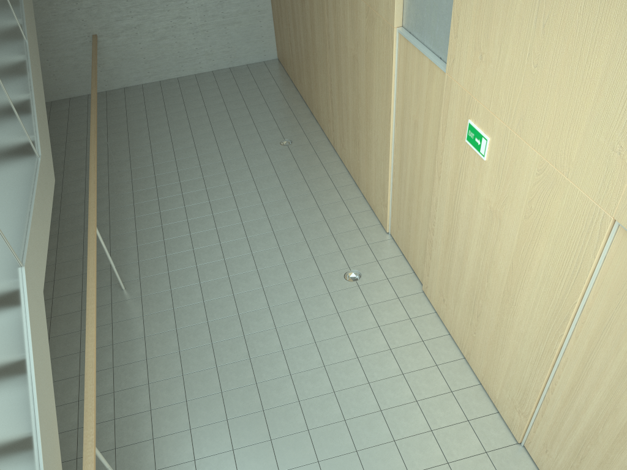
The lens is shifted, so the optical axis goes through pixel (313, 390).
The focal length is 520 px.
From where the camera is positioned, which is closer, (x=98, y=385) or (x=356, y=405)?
(x=356, y=405)

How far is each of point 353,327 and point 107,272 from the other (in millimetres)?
2985

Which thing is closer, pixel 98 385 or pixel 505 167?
pixel 505 167

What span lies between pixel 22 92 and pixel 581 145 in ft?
14.2

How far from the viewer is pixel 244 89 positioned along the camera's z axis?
29.3 feet

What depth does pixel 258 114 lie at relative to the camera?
27.1ft

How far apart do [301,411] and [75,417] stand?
204 centimetres

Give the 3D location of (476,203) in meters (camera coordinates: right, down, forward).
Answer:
(1.19, -1.37, 3.82)

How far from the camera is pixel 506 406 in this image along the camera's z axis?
4161 mm

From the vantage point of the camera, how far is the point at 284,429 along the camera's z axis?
4.40 m

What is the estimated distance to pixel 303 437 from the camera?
4.34m

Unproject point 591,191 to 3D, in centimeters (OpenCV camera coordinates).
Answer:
(141, -101, 264)

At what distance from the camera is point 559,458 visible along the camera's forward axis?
3641 mm

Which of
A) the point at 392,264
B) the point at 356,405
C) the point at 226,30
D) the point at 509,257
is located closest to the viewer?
the point at 509,257

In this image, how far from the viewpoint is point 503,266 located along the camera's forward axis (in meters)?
3.67

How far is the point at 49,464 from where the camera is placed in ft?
9.76

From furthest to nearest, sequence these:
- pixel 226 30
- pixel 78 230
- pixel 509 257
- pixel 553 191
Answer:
pixel 226 30, pixel 78 230, pixel 509 257, pixel 553 191

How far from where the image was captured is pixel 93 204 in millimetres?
5293

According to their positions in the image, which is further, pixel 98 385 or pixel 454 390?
pixel 98 385

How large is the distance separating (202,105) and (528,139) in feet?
23.5

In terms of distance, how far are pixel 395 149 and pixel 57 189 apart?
486 cm

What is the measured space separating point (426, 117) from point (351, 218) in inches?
78.7

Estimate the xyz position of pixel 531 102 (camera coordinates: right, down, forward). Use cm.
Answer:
(122, -162, 293)
